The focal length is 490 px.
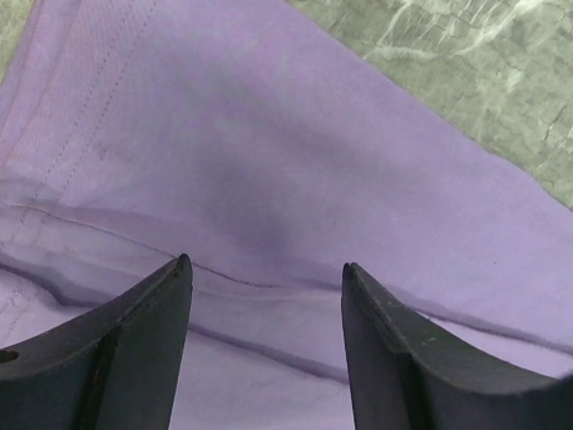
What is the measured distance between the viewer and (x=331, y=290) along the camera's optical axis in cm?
23.6

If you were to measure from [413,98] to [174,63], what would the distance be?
105 mm

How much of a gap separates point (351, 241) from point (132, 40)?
12.7cm

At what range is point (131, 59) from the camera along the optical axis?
0.566 ft

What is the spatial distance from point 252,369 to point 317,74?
0.456ft

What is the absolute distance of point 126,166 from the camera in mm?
184

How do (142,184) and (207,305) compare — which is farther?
(207,305)

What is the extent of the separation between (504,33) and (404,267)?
0.120 metres

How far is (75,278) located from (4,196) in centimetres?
4.1

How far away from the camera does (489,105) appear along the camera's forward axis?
0.234 meters

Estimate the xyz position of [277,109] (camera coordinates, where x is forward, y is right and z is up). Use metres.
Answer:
(0.197, -0.004, 0.042)

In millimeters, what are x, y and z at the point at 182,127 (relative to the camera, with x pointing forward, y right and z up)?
(187, -40, 33)

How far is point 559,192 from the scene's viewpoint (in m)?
0.270

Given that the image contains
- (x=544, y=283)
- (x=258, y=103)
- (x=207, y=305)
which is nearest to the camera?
(x=258, y=103)

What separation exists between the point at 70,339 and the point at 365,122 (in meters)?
0.159

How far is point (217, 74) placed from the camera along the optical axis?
185 millimetres

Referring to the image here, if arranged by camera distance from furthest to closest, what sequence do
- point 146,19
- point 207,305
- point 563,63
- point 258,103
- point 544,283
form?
point 544,283 → point 563,63 → point 207,305 → point 258,103 → point 146,19

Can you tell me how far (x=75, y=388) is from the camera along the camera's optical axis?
0.228 feet

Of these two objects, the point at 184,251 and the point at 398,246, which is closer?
the point at 184,251

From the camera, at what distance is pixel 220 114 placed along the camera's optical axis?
0.190 metres

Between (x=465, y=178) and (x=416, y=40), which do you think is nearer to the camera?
(x=416, y=40)

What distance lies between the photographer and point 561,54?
9.40 inches

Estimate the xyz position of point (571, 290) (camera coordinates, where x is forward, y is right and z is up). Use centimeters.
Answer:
(30.0, 17.5, -4.6)
